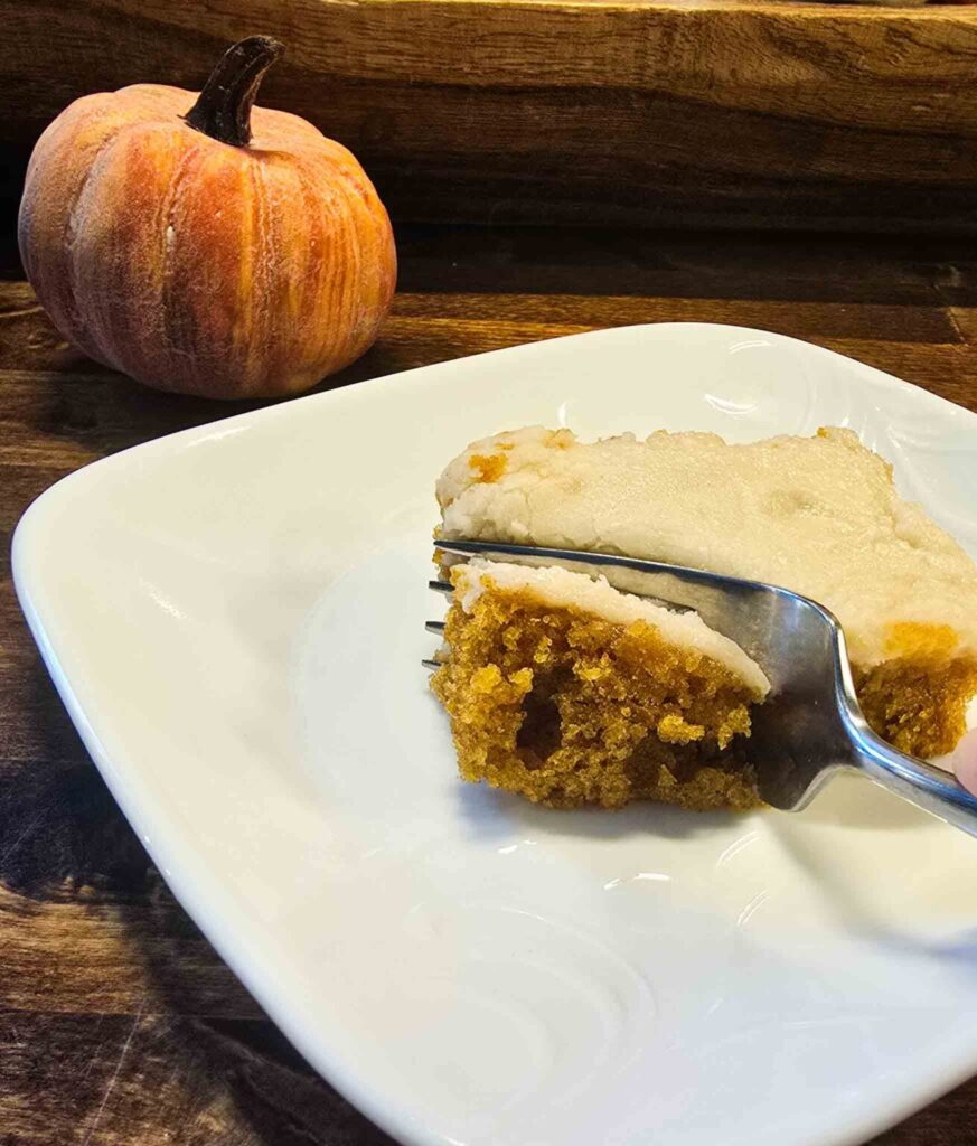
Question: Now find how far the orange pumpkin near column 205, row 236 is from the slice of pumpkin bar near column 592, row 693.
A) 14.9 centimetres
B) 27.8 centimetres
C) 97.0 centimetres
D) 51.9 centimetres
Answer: A)

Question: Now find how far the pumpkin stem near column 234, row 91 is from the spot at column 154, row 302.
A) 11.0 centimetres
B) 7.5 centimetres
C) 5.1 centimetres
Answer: C)

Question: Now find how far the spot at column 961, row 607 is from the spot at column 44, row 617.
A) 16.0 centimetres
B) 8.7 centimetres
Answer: A)

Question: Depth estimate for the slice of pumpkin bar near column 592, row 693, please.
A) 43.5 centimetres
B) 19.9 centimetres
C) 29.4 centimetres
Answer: C)

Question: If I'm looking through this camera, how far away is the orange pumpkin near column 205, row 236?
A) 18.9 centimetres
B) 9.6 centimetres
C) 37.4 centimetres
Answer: C)

